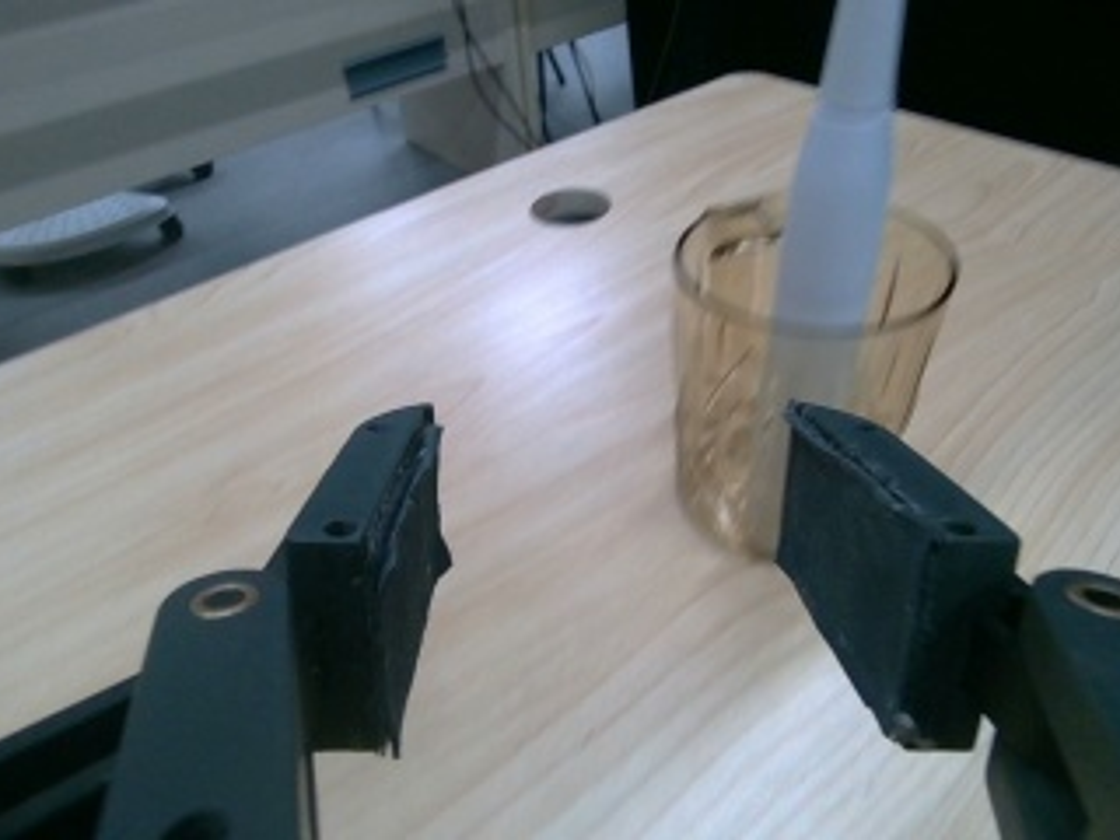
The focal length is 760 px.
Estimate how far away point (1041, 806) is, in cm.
6.2
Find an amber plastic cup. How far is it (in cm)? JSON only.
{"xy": [740, 341], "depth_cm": 20.4}
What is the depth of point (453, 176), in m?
1.837
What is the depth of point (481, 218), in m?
0.466
